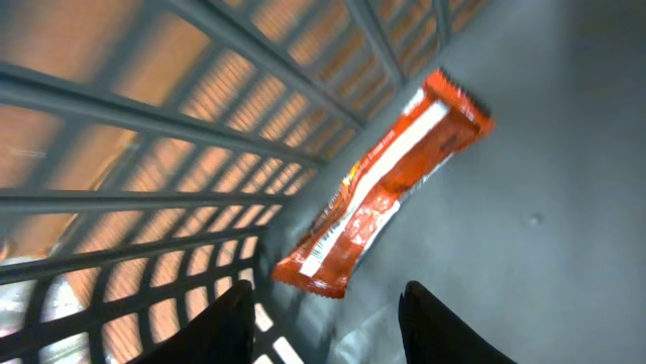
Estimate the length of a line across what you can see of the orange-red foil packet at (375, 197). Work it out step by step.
Real size: about 16.9 cm
Edges: (296, 286), (466, 95)
Size in the image = sqrt((466 - 296)^2 + (286 - 95)^2) = 256 px
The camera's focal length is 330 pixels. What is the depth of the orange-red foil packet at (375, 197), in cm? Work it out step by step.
Depth = focal length * real size / size in the image = 330 * 16.9 / 256 = 21.8 cm
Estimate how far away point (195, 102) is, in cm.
10.8
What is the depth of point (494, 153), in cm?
20.8
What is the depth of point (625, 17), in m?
0.189
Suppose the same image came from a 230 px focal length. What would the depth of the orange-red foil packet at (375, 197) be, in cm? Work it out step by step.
Depth = focal length * real size / size in the image = 230 * 16.9 / 256 = 15.2 cm
